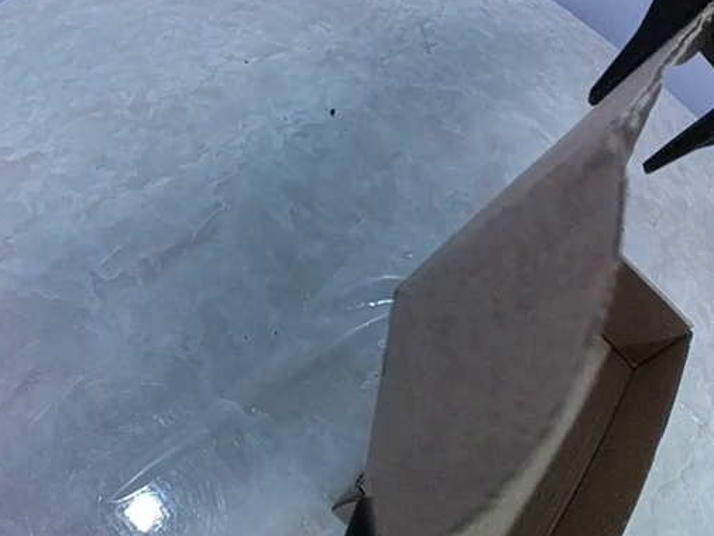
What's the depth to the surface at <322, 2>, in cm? about 40.5 centimetres
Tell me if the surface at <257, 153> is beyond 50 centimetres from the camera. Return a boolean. false
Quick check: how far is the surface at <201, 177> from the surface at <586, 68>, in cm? about 43.1 centimetres
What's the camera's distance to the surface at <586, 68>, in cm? about 47.7 centimetres
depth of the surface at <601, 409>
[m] about 0.245 metres
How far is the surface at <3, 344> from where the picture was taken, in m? about 0.189 metres
